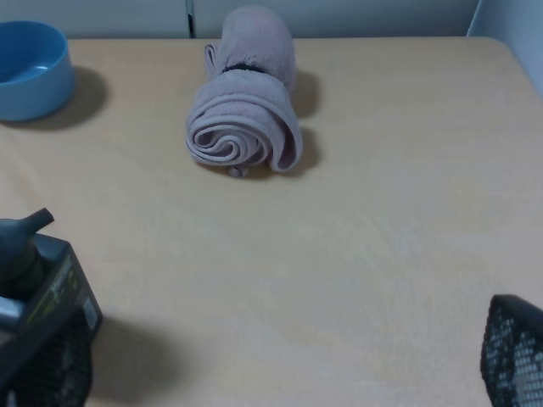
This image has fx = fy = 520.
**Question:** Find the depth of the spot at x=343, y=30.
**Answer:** 70.0 cm or so.

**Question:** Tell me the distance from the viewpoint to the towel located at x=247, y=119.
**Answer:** Approximately 46.4 cm.

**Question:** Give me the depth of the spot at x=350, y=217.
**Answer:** It's roughly 48.2 cm from the lens.

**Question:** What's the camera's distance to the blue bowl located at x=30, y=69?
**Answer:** The depth is 59.0 cm.

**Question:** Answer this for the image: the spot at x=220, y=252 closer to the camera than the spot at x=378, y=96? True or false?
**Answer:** True

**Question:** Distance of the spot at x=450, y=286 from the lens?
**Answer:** Around 44.1 cm.

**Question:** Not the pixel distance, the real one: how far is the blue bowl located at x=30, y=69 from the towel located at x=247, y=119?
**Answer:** Around 29.2 cm.

